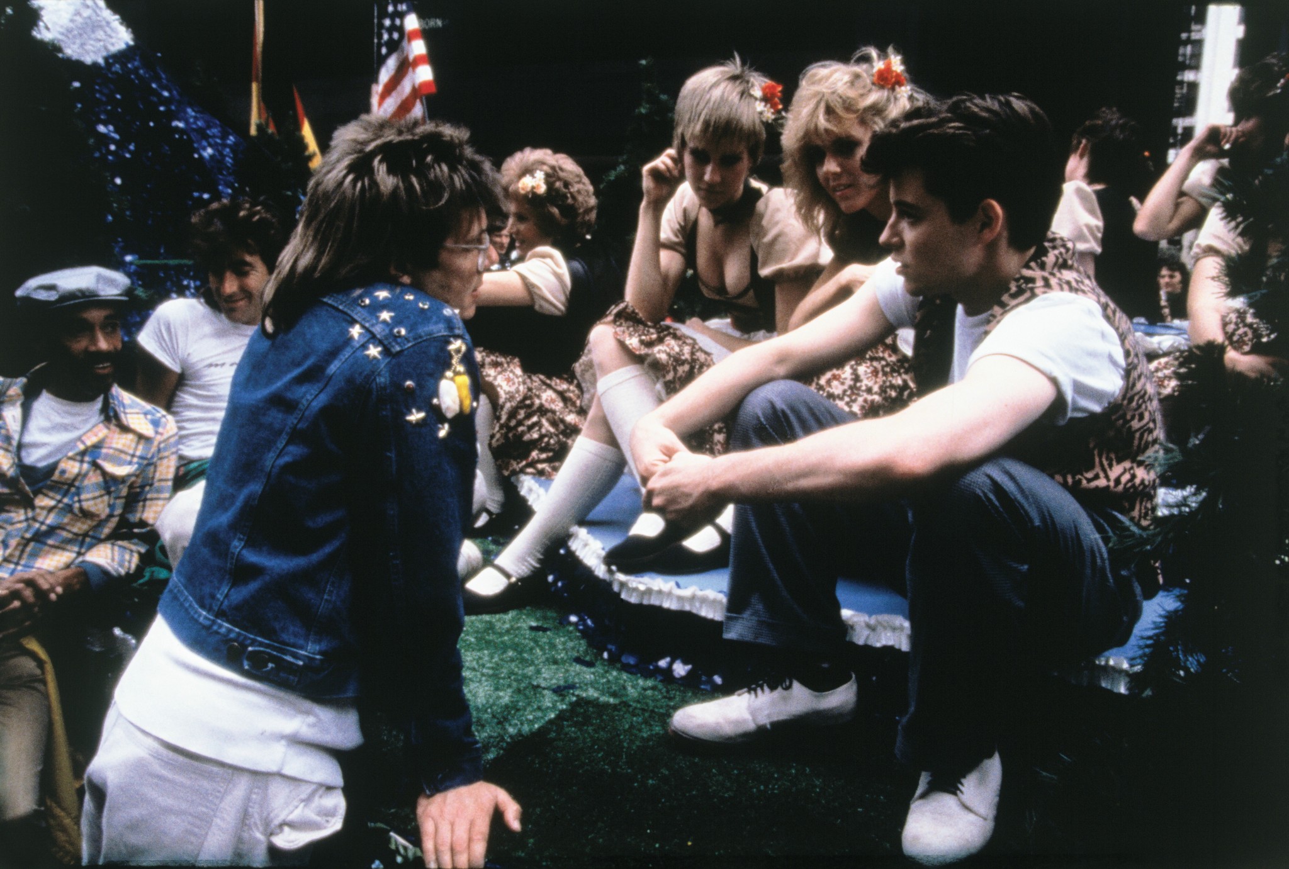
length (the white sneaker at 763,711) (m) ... 0.29
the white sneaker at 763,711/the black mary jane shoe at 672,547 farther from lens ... black mary jane shoe
